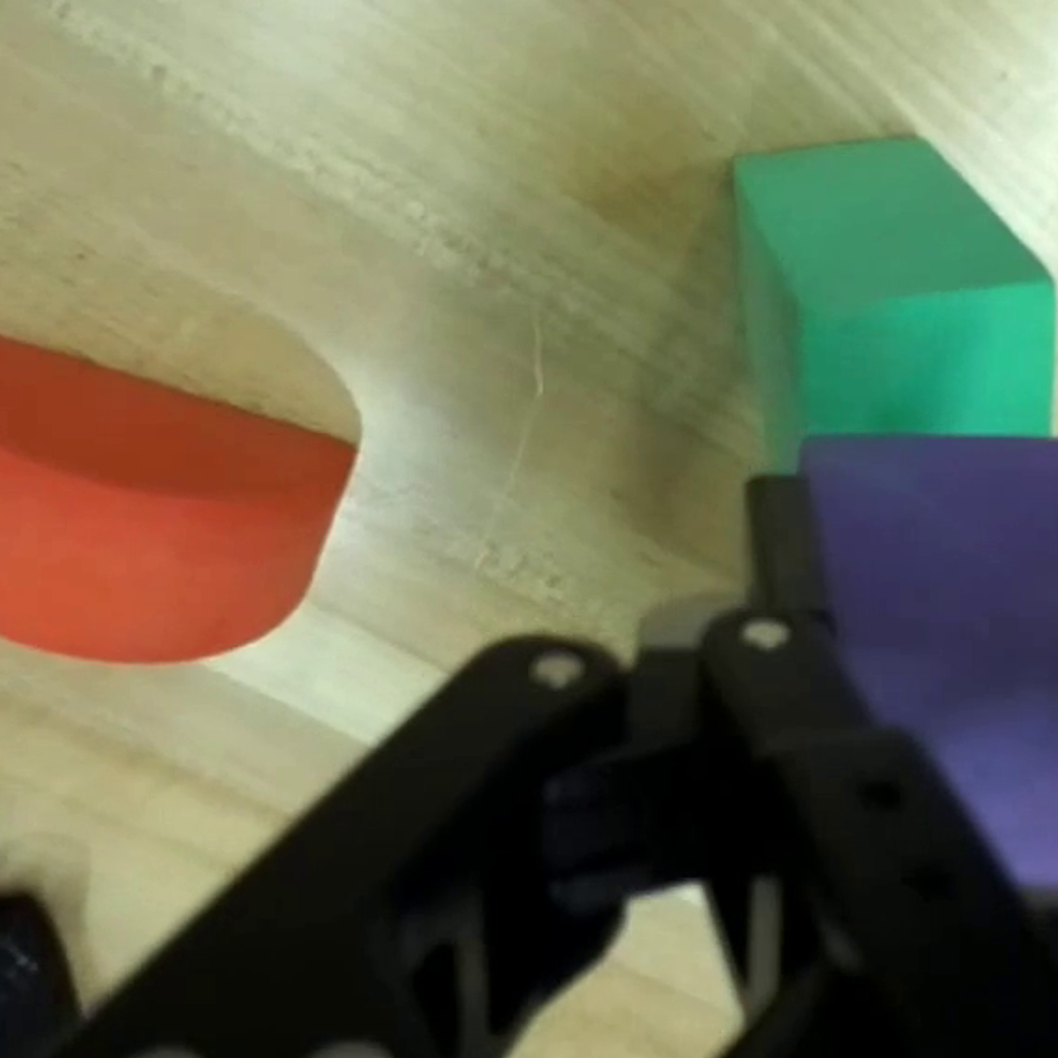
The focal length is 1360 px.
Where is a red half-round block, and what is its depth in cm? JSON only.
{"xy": [114, 504], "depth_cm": 23.2}
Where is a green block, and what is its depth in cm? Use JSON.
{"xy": [891, 281], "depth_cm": 19.2}
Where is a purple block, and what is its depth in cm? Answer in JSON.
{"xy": [997, 649], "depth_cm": 14.4}
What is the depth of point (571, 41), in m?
0.243
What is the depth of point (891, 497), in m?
0.163
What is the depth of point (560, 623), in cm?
30.1
